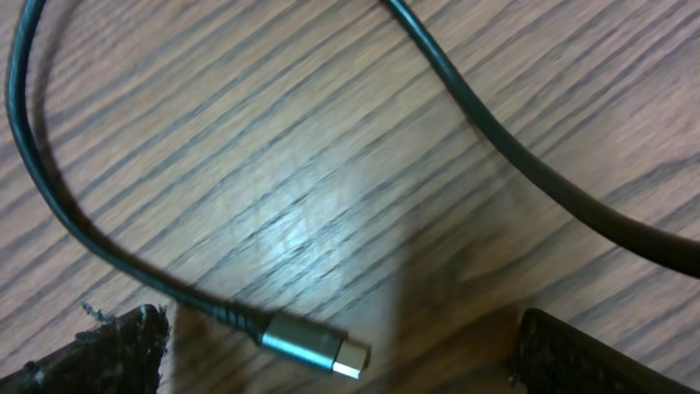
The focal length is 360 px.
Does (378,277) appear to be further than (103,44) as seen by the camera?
No

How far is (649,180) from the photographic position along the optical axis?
0.100 meters

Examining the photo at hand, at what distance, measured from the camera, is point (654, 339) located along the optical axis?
0.094 m

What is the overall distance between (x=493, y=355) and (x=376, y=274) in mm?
39

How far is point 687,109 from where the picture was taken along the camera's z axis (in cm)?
10.2

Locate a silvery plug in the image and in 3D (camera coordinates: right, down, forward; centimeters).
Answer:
(318, 349), at (-0.8, 4.3, 9.7)

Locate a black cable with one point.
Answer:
(66,208)

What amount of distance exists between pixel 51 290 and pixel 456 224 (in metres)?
0.128

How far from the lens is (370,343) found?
10.1 cm

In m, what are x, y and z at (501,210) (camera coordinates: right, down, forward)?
(0.045, 0.005, 0.103)

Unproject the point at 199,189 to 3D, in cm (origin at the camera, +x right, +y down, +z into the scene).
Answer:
(-4.7, -0.2, 11.2)

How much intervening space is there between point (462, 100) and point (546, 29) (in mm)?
36

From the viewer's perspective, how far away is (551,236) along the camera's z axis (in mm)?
101

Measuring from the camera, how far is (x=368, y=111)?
0.111m

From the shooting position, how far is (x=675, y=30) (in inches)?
4.18

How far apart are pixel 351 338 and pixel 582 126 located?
92 mm

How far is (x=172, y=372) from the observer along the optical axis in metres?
0.104
